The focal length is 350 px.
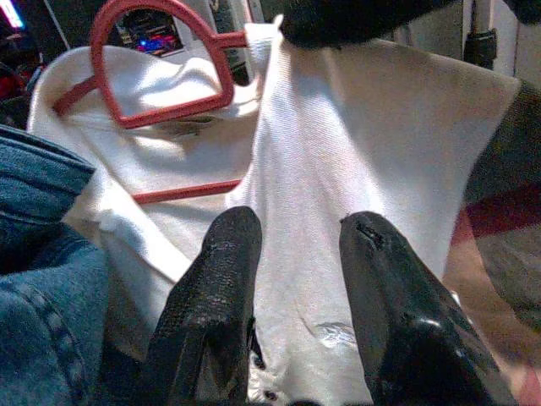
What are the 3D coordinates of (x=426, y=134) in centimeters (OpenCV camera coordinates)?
(7.0, -3.0, 15.6)

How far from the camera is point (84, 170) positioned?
0.20 m

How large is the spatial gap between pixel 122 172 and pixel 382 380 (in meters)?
0.24

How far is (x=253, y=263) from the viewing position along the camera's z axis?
78mm

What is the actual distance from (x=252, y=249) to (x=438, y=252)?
0.13 metres

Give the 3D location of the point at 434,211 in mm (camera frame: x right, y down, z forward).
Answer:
(78, 5, 166)

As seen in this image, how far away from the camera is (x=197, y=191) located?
0.792 ft

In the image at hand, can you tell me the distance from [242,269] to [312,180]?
0.10 m

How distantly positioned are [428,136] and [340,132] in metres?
0.04

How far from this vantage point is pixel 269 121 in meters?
0.16

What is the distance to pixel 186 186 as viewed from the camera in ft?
0.81

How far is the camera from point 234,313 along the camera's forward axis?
0.06m

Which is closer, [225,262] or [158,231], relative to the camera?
[225,262]

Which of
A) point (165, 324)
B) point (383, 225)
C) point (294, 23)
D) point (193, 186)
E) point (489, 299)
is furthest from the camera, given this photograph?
point (193, 186)

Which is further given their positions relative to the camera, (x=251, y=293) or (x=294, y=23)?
(x=294, y=23)

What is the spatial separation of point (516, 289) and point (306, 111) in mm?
142

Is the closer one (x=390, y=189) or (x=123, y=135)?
(x=390, y=189)

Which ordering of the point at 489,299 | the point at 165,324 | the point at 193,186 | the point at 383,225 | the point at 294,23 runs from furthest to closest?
1. the point at 193,186
2. the point at 489,299
3. the point at 294,23
4. the point at 383,225
5. the point at 165,324

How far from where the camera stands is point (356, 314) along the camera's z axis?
3.33 inches

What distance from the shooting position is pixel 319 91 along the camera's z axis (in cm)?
15.0

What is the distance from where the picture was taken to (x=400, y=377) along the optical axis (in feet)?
0.21

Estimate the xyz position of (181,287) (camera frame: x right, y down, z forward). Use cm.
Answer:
(-1.8, 1.6, 6.6)

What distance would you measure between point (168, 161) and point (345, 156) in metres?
0.15
